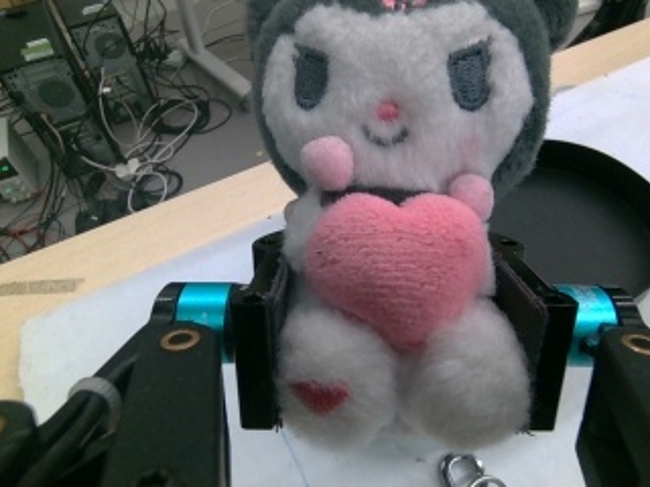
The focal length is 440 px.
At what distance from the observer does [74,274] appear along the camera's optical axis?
1.187ft

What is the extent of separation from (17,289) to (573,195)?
0.457 meters

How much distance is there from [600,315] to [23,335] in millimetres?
349

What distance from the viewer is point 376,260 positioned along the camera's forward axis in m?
0.068

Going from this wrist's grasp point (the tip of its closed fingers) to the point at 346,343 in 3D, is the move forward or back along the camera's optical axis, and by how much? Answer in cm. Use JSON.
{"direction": "back", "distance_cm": 3.8}

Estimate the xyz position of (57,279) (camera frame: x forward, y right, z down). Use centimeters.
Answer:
(36.0, -21.4, 2.8)

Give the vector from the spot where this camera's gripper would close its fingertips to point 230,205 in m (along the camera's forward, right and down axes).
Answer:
(0.286, -0.098, -0.041)

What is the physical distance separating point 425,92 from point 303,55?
2.3 centimetres

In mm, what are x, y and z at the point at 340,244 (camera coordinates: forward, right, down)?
(73, 3, 0)

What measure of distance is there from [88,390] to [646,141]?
484 mm

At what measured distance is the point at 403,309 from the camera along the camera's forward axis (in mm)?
70

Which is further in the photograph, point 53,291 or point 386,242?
point 53,291

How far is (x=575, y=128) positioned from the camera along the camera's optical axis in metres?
0.412

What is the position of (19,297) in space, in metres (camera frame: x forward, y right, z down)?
(0.351, -0.238, 0.042)

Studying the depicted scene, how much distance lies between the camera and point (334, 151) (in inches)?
3.14

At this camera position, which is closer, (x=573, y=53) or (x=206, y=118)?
(x=573, y=53)

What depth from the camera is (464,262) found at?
0.070 m

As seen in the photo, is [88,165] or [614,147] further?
[88,165]

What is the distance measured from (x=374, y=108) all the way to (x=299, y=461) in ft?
0.733

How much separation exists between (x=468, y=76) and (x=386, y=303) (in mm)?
43

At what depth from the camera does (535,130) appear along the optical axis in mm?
84

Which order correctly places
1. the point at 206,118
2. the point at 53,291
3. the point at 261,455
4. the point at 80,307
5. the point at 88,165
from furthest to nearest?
the point at 206,118 → the point at 88,165 → the point at 53,291 → the point at 80,307 → the point at 261,455

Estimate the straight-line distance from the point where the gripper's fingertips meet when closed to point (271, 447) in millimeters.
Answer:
182

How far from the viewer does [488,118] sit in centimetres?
7.9

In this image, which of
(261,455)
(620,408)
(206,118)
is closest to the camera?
(620,408)

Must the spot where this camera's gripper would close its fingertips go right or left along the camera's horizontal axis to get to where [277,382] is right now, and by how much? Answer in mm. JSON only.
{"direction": "left", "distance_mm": 22}

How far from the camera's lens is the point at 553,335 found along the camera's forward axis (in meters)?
0.073
